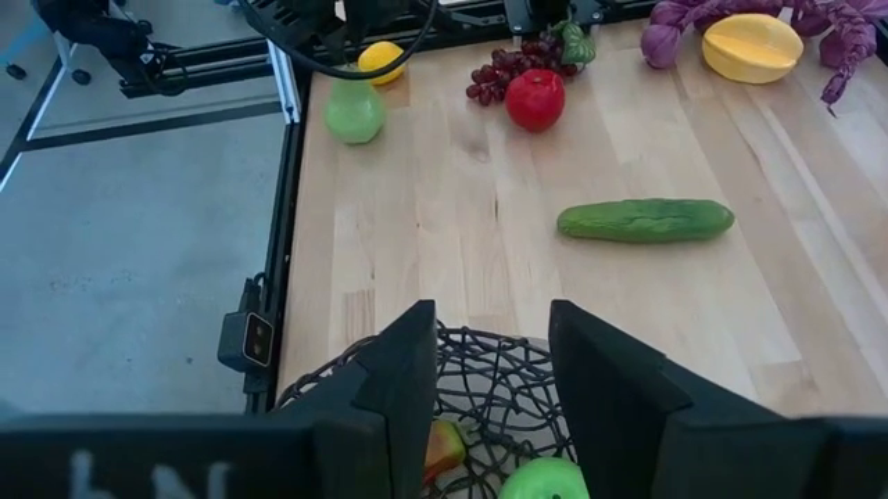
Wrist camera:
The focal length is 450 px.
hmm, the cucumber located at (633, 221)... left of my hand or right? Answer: Right
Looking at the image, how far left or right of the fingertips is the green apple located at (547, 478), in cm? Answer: 6.0 cm to the right
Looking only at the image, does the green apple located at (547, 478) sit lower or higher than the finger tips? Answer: Lower
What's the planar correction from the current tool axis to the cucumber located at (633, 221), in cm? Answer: 17.5 cm to the right, 7.4 cm down
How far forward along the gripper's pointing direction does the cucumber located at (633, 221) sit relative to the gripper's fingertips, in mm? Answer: Around 320 mm
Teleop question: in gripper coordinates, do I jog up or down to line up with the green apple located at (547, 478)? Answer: Down
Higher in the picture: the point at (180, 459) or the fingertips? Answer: The fingertips
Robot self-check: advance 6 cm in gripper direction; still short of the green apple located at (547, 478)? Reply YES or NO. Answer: YES
